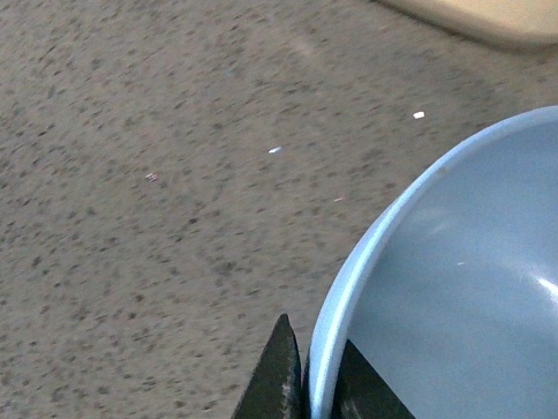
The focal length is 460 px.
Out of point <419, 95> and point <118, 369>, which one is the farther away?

Point <419, 95>.

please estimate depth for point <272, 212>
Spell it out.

Seventeen centimetres.

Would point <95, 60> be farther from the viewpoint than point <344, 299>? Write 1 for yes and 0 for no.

1

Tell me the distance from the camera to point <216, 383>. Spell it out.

Fifteen centimetres.

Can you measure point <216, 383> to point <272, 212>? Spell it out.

Six centimetres.

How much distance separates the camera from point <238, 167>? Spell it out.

Seventeen centimetres.

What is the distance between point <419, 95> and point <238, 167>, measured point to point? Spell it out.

Eight centimetres.

